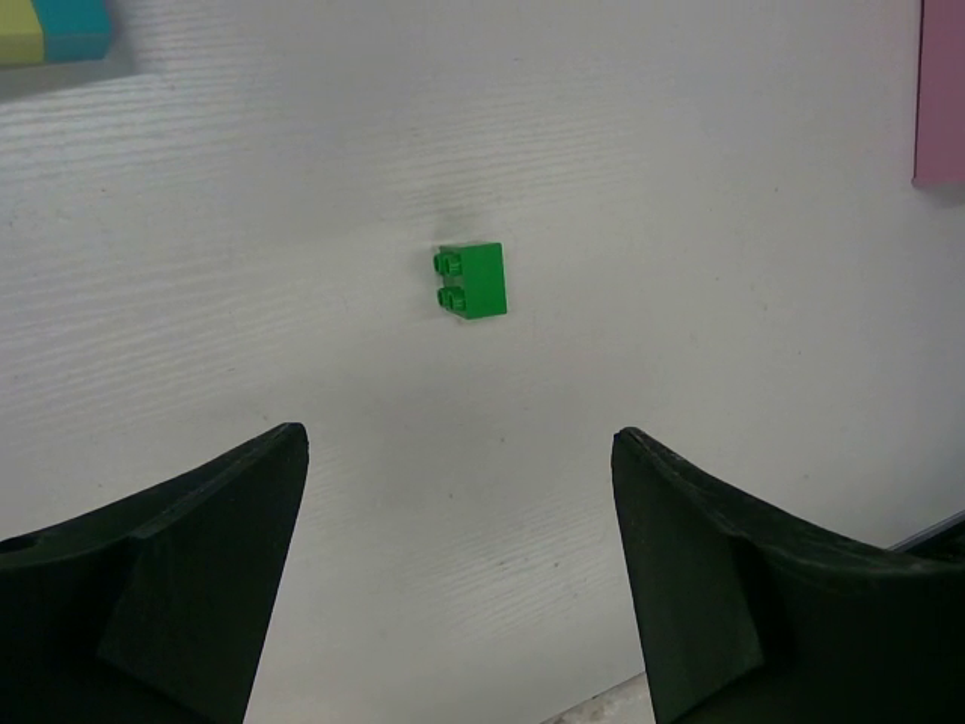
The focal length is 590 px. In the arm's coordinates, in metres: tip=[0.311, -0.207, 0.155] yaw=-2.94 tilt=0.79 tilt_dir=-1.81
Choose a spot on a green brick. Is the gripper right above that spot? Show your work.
Green brick: pixel (471, 270)
Going straight down, the gripper lands at: (351, 357)
Gap right in the image: about 0.046 m
Gap up in the image: about 0.040 m
Image right, in the arm's axes = (cos(yaw), sin(yaw)) = (cos(-2.94), sin(-2.94)) = (-0.980, -0.200)
Image up, in the arm's axes = (-sin(yaw), cos(yaw)) = (0.200, -0.980)
Move = gap right * image right + gap up * image up = 0.046 * (-0.980, -0.200) + 0.040 * (0.200, -0.980) = (-0.037, -0.048) m
Target = tip + move = (0.311, -0.207) + (-0.037, -0.048) = (0.274, -0.255) m
Distance to move = sqrt((-0.037)^2 + (-0.048)^2) = 0.061 m
Lined up (within 0.02 m)? 0.061 >= 0.02, so no
